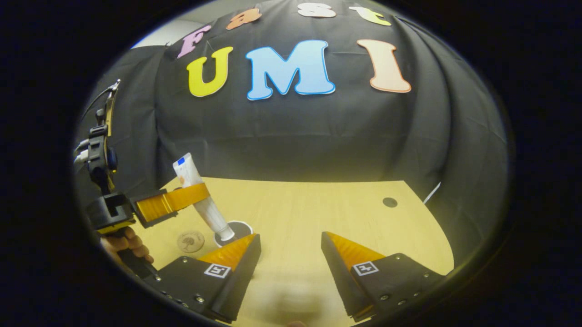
Which is nearer to us in this shot, pixel <389, 155> or pixel <214, 244>? Answer: pixel <214, 244>
Measure the straight-line distance from the cup @ <236, 225> to the coaster @ <190, 241>. Measure in inches. Answer: 8
is the cup @ <236, 225> behind pixel <284, 175> depth-wise Answer: No
